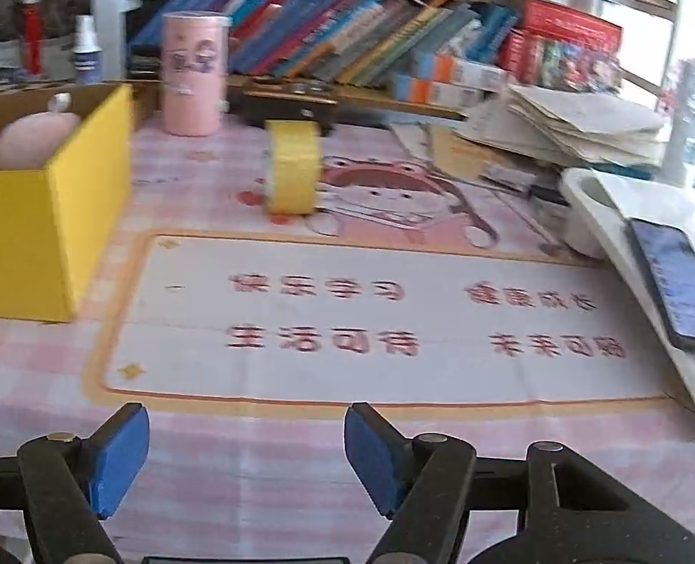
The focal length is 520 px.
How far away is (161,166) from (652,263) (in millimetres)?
508

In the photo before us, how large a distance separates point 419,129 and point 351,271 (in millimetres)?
422

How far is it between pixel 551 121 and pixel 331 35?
0.363 meters

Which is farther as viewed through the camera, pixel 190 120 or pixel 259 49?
pixel 259 49

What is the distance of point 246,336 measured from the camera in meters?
0.349

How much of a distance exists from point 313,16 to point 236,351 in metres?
0.618

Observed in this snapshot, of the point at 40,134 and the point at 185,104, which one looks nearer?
the point at 40,134

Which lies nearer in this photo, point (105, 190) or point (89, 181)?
point (89, 181)

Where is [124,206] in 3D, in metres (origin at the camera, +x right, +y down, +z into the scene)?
(-0.205, -0.072, 0.457)

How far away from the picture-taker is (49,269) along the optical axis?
0.298m

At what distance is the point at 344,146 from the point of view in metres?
0.684

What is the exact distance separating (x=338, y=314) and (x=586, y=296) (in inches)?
9.82

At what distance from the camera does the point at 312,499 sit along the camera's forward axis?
1.009ft

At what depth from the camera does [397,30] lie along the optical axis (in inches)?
30.45

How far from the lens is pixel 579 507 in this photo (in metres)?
0.078

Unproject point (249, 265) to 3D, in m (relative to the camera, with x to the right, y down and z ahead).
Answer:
(-0.079, -0.014, 0.420)

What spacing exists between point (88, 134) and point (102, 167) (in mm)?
43

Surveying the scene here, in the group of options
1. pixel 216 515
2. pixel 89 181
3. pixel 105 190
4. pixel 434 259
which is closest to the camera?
pixel 216 515

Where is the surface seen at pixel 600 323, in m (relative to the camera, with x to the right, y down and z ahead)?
(0.229, 0.035, 0.437)

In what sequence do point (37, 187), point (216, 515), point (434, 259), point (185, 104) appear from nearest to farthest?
point (37, 187), point (216, 515), point (434, 259), point (185, 104)

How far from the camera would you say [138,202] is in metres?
0.477

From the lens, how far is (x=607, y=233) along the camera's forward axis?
0.456m

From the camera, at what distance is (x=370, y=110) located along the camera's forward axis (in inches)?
31.15
